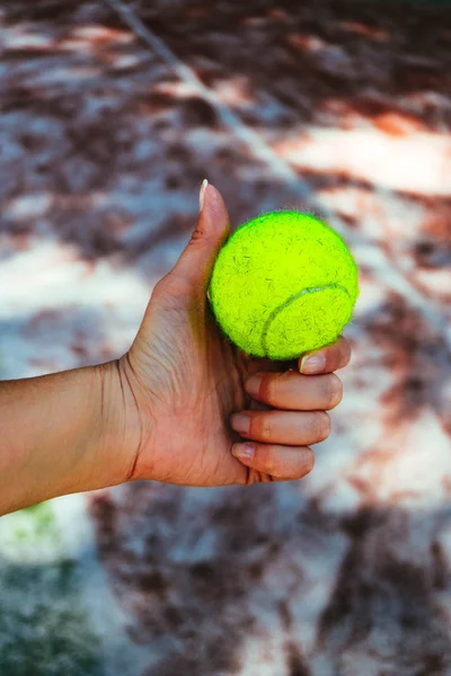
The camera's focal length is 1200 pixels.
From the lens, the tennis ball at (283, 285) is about 530 mm away.
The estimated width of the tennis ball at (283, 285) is 67 mm.
